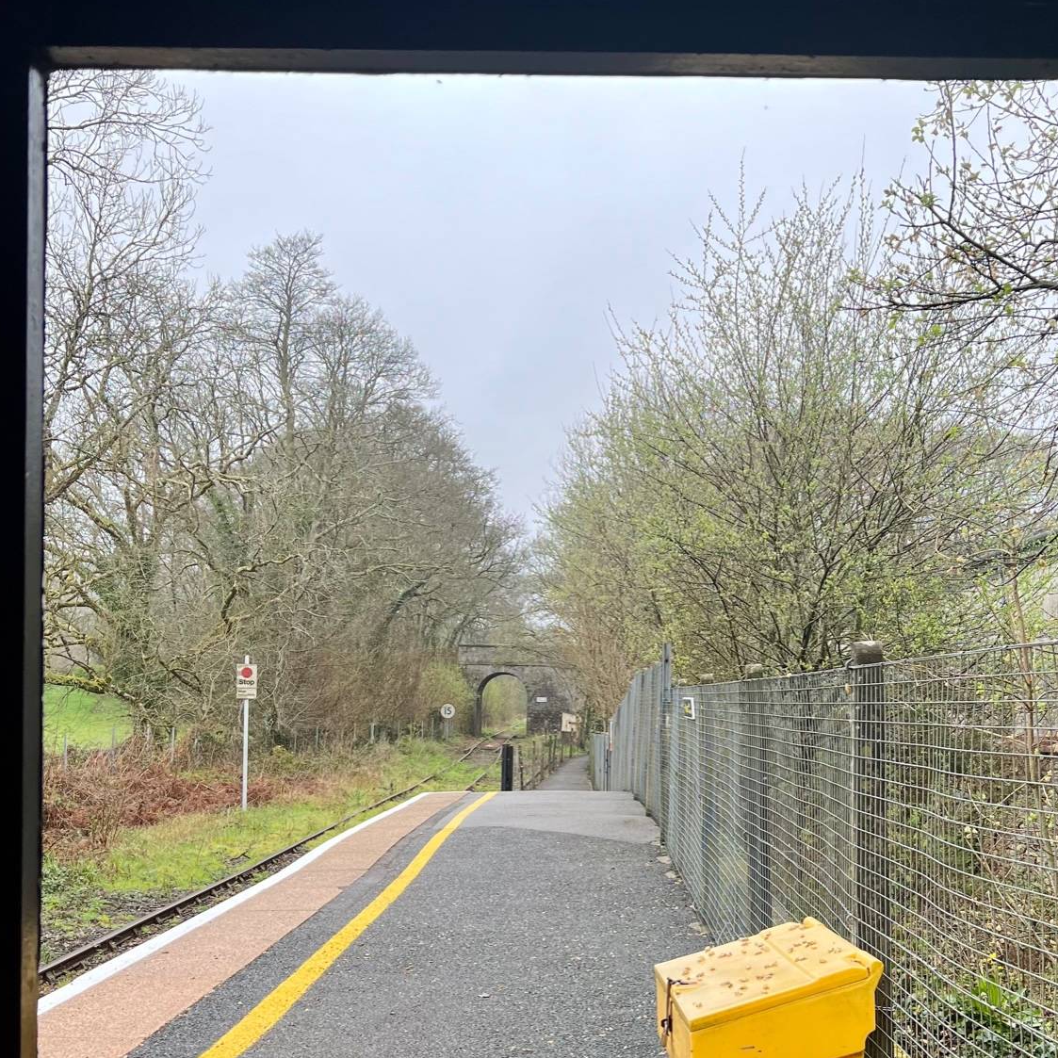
Query: What is the distance between the camera and the yellow grit bin, in m? Round it. Leave out the unit.
Result: 4.8
